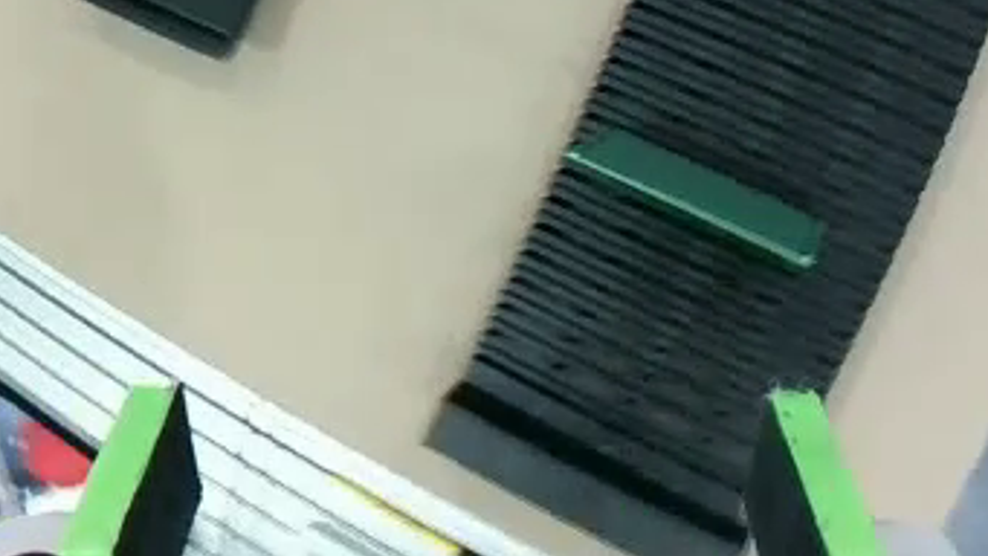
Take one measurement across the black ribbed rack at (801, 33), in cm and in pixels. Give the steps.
Actual size ≈ 17.5 cm
Opposite edges: (615, 41), (928, 172)
Size in pixels = √((928 - 615)² + (172 - 41)²) = 339 px
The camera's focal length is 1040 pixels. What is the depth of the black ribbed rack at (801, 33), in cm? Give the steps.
Distance from the camera = focal length · actual size / size in pixels = 1040 · 17.5 / 339 = 53.7 cm
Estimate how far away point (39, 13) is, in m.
0.683
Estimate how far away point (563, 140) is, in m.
0.565
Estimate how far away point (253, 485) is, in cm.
75.9
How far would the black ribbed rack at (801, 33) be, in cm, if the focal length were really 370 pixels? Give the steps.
Distance from the camera = focal length · actual size / size in pixels = 370 · 17.5 / 339 = 19.1 cm
